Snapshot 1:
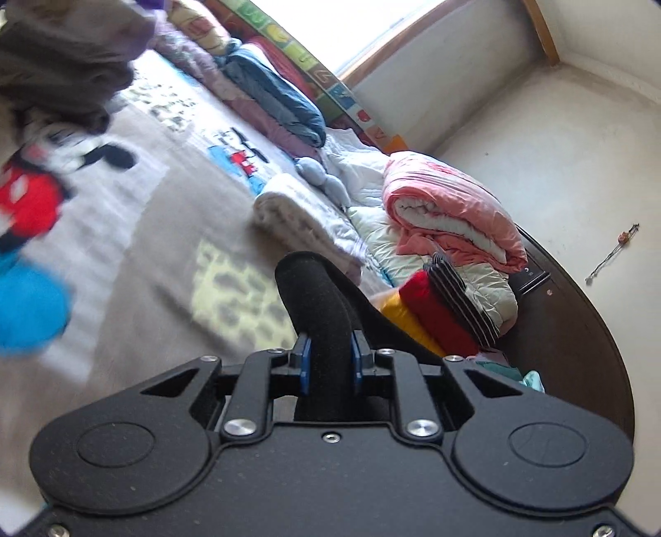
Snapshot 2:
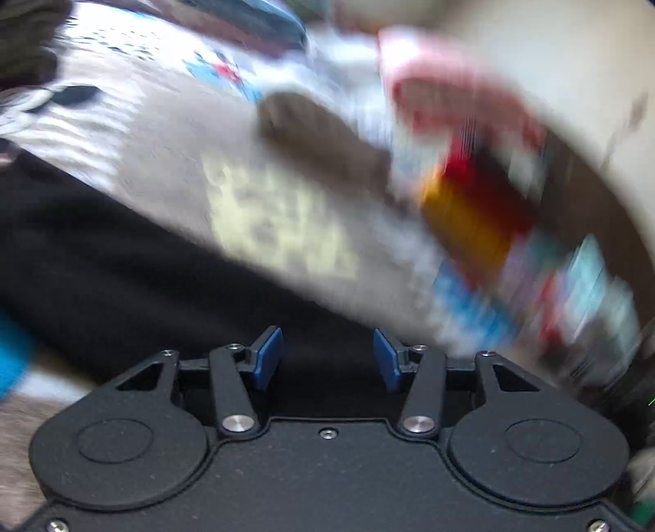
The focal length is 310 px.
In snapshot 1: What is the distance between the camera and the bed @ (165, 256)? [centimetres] approximately 27.4 centimeters
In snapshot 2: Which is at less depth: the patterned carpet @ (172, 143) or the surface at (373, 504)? the surface at (373, 504)
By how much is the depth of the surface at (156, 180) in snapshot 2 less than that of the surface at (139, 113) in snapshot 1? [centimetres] 21.8 centimeters
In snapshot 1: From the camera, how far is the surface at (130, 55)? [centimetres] approximately 22.7 centimeters
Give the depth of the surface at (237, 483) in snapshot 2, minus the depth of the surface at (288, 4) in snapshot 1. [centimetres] -112.1 centimeters
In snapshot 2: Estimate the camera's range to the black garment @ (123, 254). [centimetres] approximately 13.6 centimeters
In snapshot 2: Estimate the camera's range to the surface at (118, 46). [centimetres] approximately 29.5 centimeters
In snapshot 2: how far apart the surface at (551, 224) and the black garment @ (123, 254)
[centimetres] approximately 118.0 centimeters
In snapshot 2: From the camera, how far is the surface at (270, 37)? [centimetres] approximately 84.8 centimeters
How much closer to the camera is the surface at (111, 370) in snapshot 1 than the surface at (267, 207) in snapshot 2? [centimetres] 9.5 centimeters
